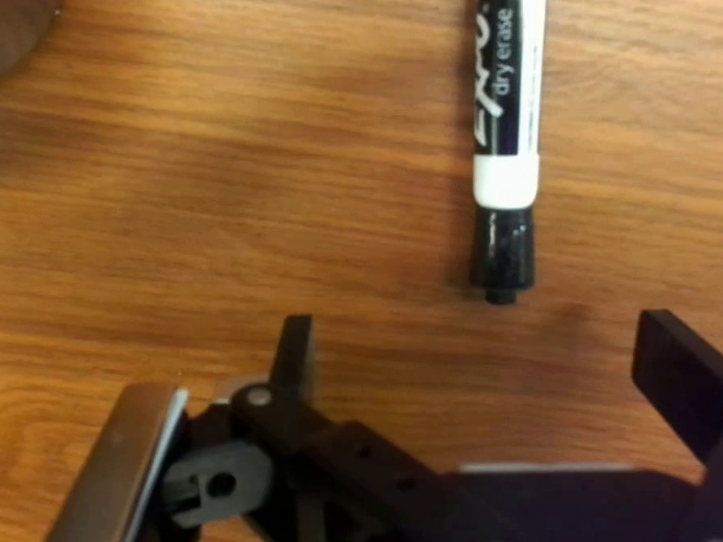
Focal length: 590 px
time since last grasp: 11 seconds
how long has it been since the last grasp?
11 seconds
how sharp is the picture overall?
a bit soft and blurry
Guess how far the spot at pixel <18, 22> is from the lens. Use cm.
about 15.6 centimetres
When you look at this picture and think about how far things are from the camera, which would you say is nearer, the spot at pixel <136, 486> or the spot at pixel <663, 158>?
the spot at pixel <136, 486>
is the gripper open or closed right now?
it's open
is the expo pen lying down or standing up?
it's lying flat on the wooden surface.
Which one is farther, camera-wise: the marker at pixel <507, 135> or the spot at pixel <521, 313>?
the spot at pixel <521, 313>
